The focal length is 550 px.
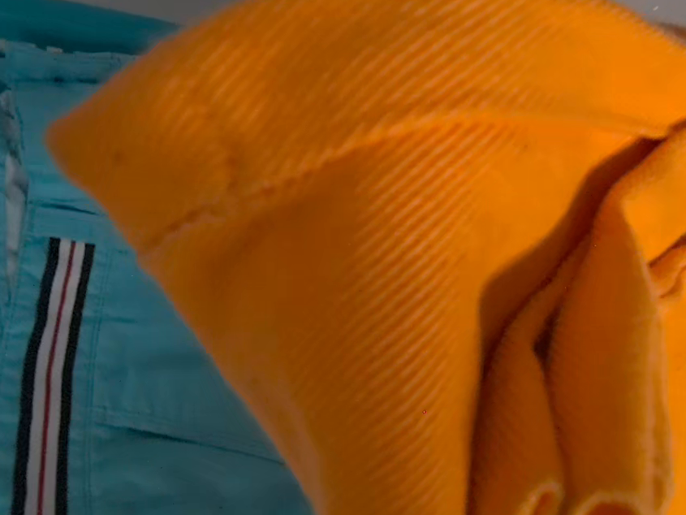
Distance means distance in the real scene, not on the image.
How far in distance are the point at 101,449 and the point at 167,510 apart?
41 millimetres

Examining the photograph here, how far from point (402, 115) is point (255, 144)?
1.8cm

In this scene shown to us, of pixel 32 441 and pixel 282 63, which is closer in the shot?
pixel 282 63

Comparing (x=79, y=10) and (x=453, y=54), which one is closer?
(x=453, y=54)

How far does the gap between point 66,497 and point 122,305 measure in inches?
3.34

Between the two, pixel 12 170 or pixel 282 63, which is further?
pixel 12 170

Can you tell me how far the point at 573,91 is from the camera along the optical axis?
0.079 m

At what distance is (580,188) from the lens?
0.091 metres

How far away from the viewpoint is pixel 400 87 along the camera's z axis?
0.216 ft

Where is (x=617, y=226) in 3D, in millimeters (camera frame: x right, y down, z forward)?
(49, -5, 90)

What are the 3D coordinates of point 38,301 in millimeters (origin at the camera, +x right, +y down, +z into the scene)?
(-135, 20, 271)

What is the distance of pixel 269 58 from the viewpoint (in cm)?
6.8

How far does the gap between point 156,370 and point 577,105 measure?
0.261m

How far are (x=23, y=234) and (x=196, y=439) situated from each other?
120mm

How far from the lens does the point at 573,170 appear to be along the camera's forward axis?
88 millimetres

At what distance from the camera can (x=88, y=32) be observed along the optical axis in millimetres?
283

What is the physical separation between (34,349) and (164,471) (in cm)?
7.8

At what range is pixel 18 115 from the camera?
0.870 feet

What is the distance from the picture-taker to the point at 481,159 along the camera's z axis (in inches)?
2.83

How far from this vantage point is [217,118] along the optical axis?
69 mm

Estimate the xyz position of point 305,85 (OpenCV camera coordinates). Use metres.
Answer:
(-0.004, -0.019, 0.067)
